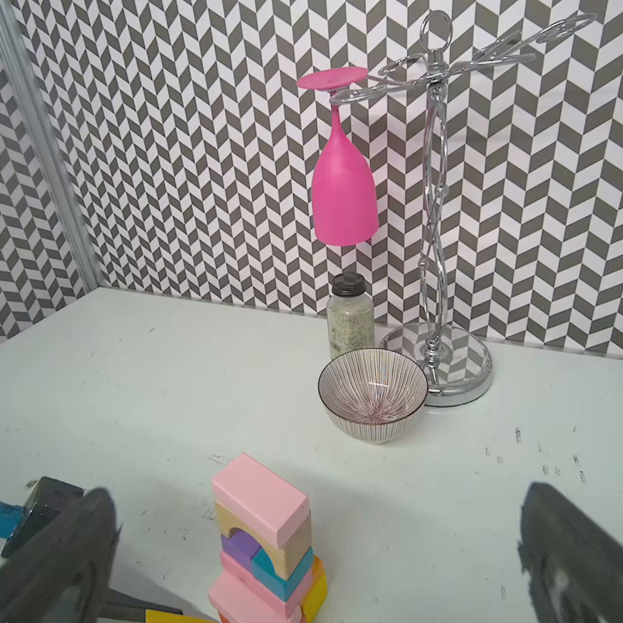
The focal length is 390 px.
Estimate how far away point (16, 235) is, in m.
0.750
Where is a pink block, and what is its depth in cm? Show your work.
Pixel: (266, 502)
Edge pixels: (222, 470), (299, 527)
Apparent size = √((299 - 222)² + (527 - 470)²) = 96 px
Physical size ≈ 6.2 cm
Depth = focal length · physical size / apparent size = 390 · 6.2 / 96 = 25.2 cm
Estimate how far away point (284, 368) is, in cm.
55.3
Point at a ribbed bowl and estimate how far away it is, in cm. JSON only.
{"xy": [373, 383], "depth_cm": 45.2}
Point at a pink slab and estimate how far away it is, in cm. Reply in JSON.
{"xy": [234, 601], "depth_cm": 26.6}
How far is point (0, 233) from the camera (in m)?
0.725
